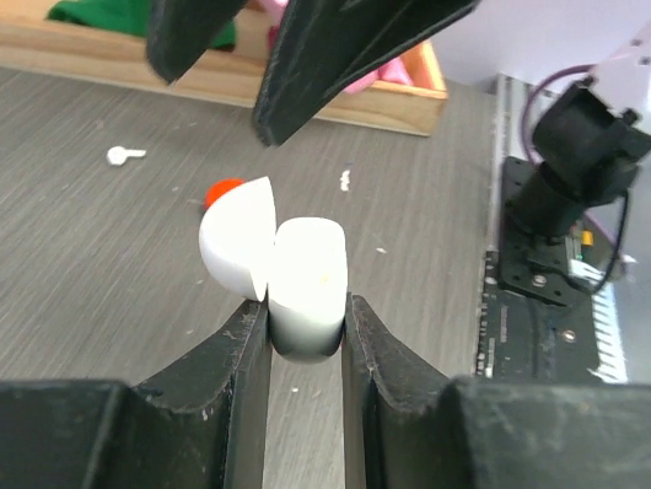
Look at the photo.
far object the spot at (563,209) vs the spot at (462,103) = The spot at (462,103)
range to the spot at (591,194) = 41.6 cm
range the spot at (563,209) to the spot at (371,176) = 18.4 cm
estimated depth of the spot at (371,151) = 52.9 cm
